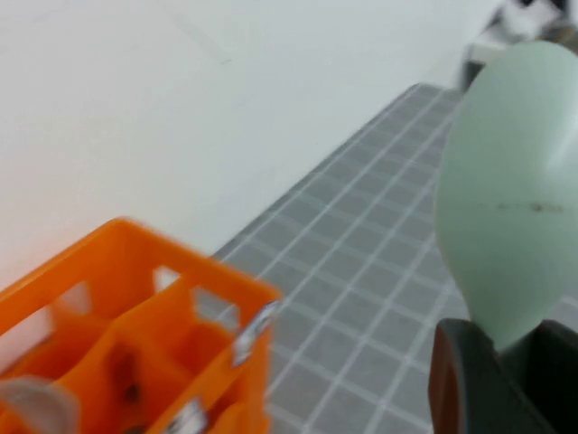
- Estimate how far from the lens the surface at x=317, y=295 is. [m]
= 0.507
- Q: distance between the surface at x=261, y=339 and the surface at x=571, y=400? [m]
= 0.234
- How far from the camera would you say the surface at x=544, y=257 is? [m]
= 0.102
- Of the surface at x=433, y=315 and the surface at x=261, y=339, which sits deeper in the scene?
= surface at x=433, y=315
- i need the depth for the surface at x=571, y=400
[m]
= 0.093
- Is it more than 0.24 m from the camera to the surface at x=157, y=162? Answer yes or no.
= yes
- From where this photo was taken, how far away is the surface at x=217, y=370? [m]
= 0.279
